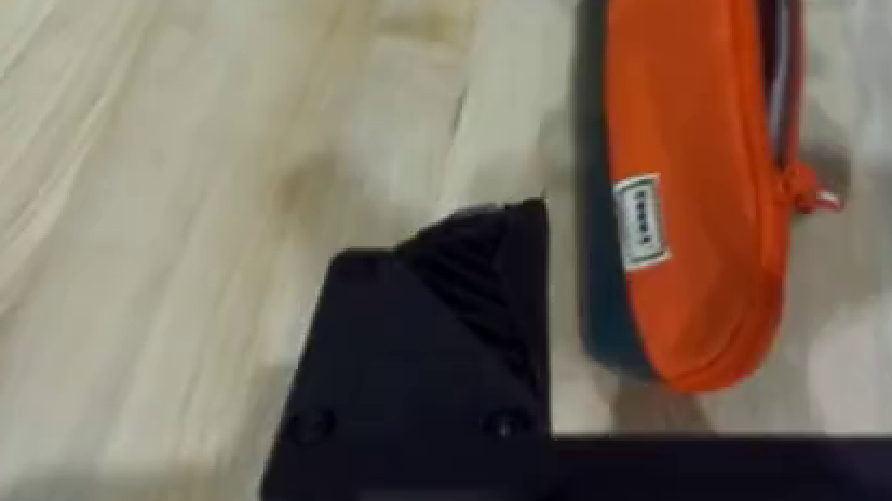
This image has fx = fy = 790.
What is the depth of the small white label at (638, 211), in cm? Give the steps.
Real span ≈ 3.6 cm
Endpoints: (634, 179), (647, 266)
Span in pixels = √((647 − 634)² + (266 − 179)²) = 88 px
Depth = focal length × real span / span in pixels = 790 × 3.6 / 88 = 32.3 cm
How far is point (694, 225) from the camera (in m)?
0.297
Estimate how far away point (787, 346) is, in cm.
36.5
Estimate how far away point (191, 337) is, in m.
0.290
